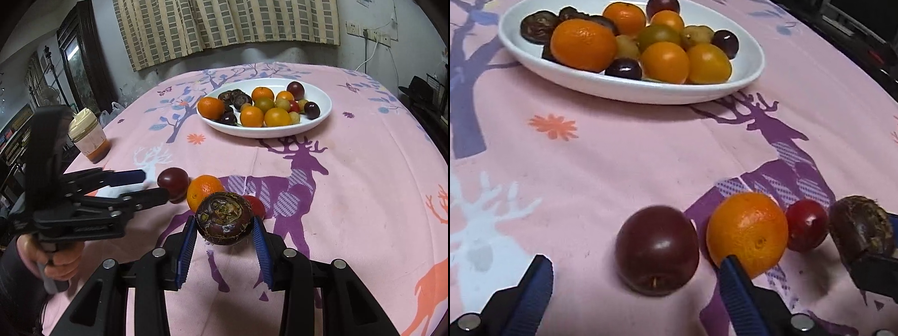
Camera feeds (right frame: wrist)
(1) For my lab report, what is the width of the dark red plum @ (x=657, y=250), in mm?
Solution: About 37 millimetres across.
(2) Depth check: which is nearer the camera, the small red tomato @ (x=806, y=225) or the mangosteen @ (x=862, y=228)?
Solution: That's the mangosteen.
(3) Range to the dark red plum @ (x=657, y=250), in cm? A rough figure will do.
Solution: It's about 12 centimetres away.
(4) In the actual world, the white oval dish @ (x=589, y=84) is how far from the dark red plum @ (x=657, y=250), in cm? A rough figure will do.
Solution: Roughly 12 centimetres in a straight line.
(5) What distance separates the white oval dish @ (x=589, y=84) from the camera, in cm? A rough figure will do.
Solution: Roughly 19 centimetres.
